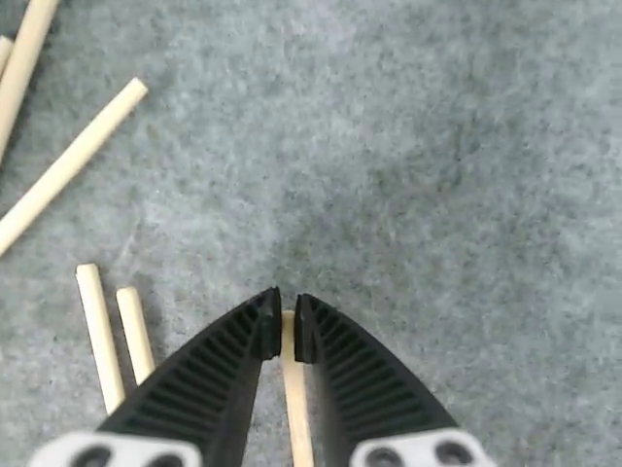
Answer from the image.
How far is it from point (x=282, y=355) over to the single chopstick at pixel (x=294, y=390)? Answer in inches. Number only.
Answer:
0.5
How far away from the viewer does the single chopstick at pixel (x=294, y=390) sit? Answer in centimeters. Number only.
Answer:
13.6
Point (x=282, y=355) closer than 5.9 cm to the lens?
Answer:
No
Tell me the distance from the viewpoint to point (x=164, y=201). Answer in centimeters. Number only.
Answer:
13.1
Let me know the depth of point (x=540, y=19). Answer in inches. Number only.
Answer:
5.3
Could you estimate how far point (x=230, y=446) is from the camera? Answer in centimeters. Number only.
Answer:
8.6
